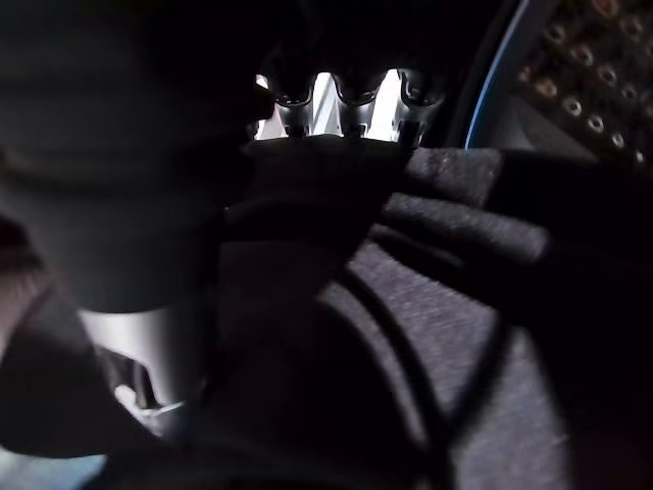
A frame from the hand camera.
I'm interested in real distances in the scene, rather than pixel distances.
A straight line from point x=180, y=304 to point x=63, y=403 would be 6.4 centimetres long.
In this photo, of point x=74, y=131 and point x=167, y=336, the one closer to the camera is point x=74, y=131.
Comparing point x=45, y=408 and point x=180, y=304, the more distant object is point x=45, y=408.
Point x=64, y=375 is at a depth of 9.8 centimetres.
Point x=63, y=403 sits 9.4 centimetres from the camera.
The z-distance from the camera to point x=36, y=382 is 9.8 centimetres.
